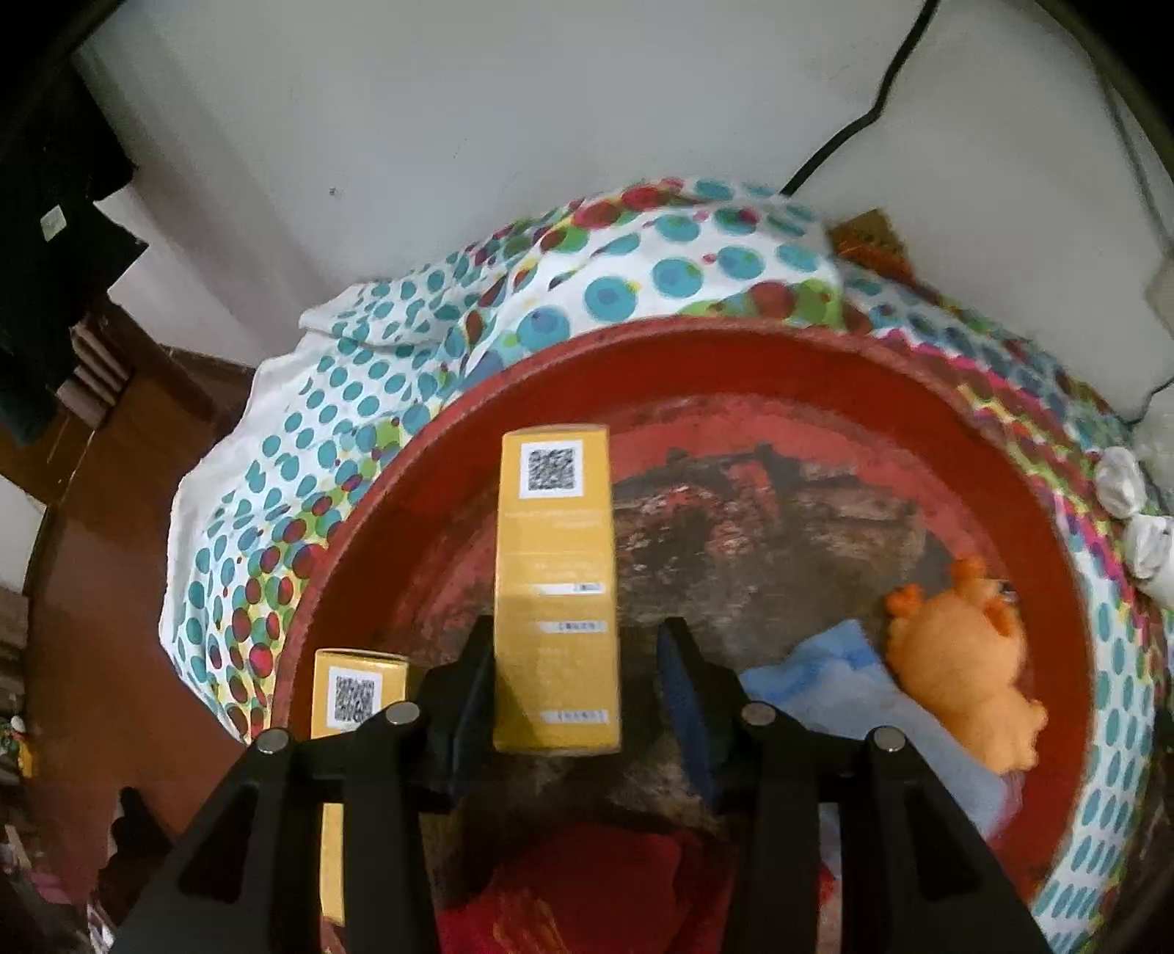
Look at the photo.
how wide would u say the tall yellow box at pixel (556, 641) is 1.2 in
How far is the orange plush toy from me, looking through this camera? 3.8 in
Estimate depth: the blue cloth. 4.5 in
